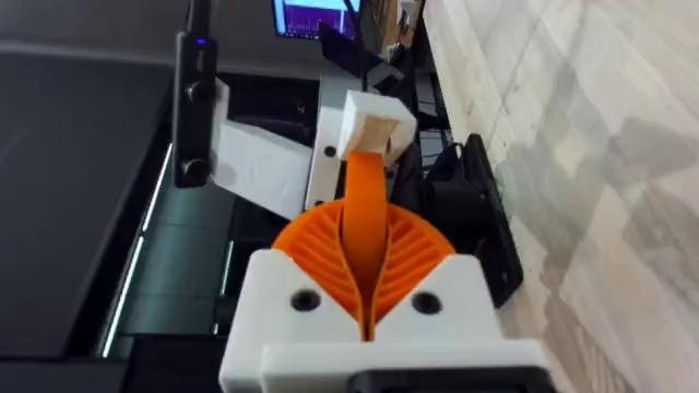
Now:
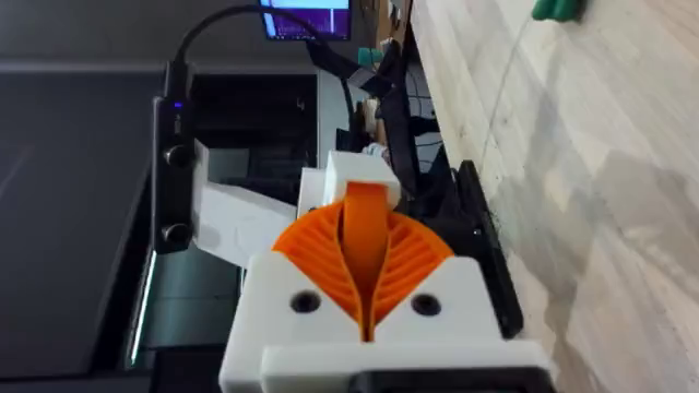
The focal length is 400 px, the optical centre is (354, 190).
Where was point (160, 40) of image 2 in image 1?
[167, 32]
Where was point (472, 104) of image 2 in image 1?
[483, 80]
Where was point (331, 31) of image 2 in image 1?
[340, 31]
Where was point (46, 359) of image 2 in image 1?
[18, 341]
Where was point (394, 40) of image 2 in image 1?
[401, 45]
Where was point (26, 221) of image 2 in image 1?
[13, 198]
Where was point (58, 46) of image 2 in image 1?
[64, 28]
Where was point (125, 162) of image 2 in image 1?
[119, 148]
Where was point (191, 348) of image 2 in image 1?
[171, 337]
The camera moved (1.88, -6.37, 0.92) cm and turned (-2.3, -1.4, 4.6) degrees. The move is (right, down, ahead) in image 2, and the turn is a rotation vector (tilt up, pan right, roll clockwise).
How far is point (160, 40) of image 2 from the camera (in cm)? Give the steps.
Same point in image 1: (167, 32)
Lens distortion: small
With the camera's turn undone = (167, 32) rotated by (2.3, 1.4, -4.6) degrees = (163, 30)
Shift in y = 30 - 40 = -10 px
Pixels from centre = 30 - 190 = -160 px
Depth = (focal length × move down - pixels from centre × move ahead) / shift = (400 × (-6.37) - (-160) × 0.92) / (-10) = (-2548 - (-147.2)) / (-10) = -2400.8 / (-10) = 240.1 cm
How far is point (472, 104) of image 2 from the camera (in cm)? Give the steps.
Same point in image 1: (483, 80)
Lens distortion: small
With the camera's turn undone = (483, 80) rotated by (2.3, 1.4, -4.6) degrees = (485, 51)
Shift in y = 51 - 104 = -53 px
Pixels from centre = 51 - 190 = -139 px
Depth = (focal length × move down - pixels from centre × move ahead) / shift = (400 × (-6.37) - (-139) × 0.92) / (-53) = (-2548 - (-127.88)) / (-53) = -2420.12 / (-53) = 45.7 cm
